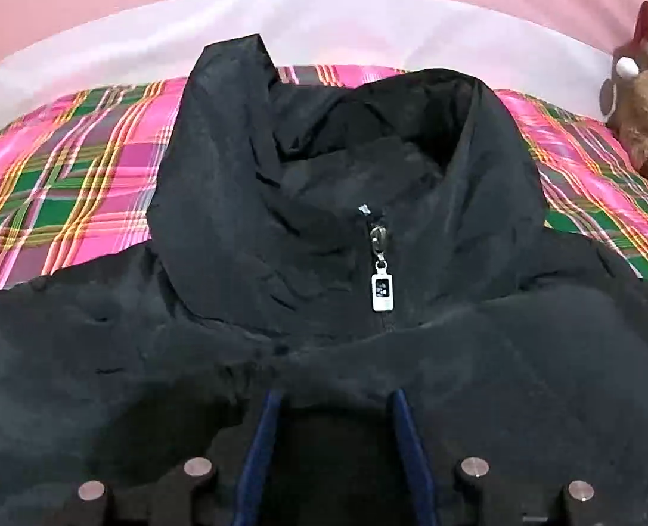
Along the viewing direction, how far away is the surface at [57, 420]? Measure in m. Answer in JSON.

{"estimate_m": 0.105}

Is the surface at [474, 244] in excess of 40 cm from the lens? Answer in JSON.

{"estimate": false}

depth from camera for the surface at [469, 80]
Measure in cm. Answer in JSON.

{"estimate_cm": 25.5}

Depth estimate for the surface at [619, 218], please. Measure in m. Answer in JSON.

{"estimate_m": 0.329}

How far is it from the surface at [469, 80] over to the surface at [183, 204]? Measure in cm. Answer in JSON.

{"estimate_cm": 23.6}

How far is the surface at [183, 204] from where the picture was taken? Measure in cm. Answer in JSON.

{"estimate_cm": 18.2}

